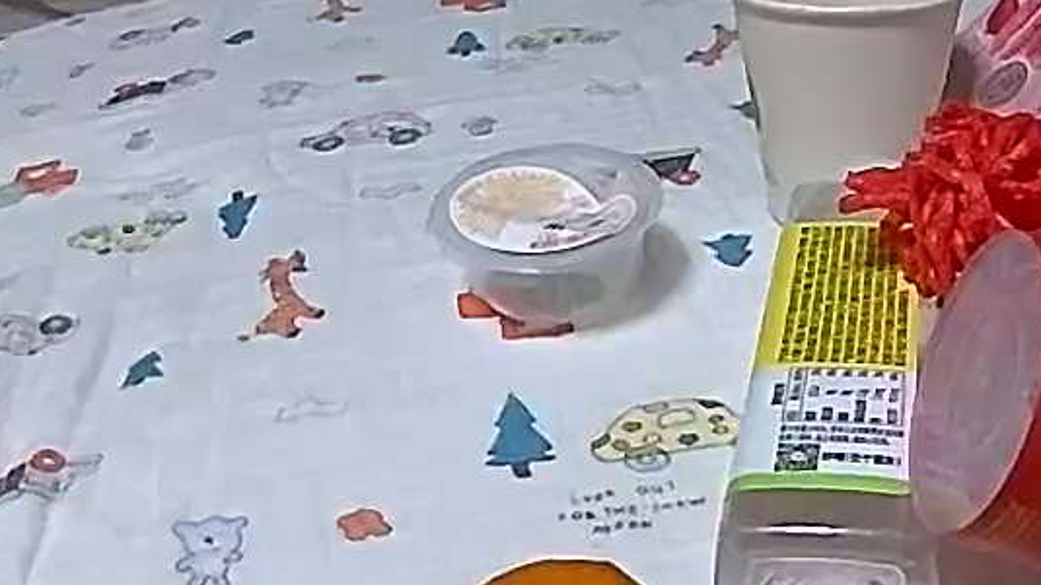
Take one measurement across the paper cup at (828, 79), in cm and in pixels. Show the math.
Physical span ≈ 6.3 cm
Endpoints: (750, 91), (950, 61)
Span in pixels = √((950 - 750)² + (91 - 61)²) = 202 px
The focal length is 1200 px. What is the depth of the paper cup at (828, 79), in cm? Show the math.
Depth = focal length × physical span / span in pixels = 1200 × 6.3 / 202 = 37.4 cm
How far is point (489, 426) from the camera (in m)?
0.328
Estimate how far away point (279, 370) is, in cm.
35.4
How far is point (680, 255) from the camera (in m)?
0.390
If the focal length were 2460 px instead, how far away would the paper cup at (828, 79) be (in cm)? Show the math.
Depth = focal length × physical span / span in pixels = 2460 × 6.3 / 202 = 76.7 cm
